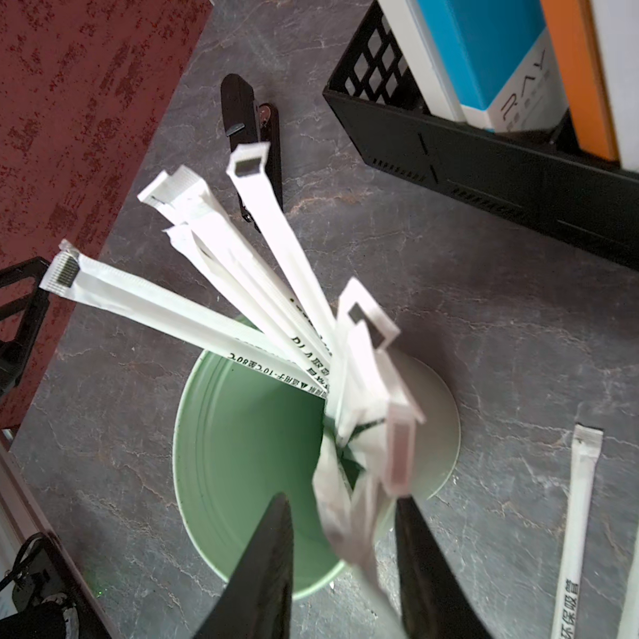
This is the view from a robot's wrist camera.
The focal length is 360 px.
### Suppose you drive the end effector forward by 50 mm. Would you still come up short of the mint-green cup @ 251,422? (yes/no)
Yes.

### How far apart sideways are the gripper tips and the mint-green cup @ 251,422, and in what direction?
About 55 mm left.

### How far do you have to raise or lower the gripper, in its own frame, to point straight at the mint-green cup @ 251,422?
You'd move 54 mm down.

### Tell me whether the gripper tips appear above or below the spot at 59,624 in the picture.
In the picture, the gripper tips are above the spot at 59,624.

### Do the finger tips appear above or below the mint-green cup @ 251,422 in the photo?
In the photo, the finger tips are below the mint-green cup @ 251,422.

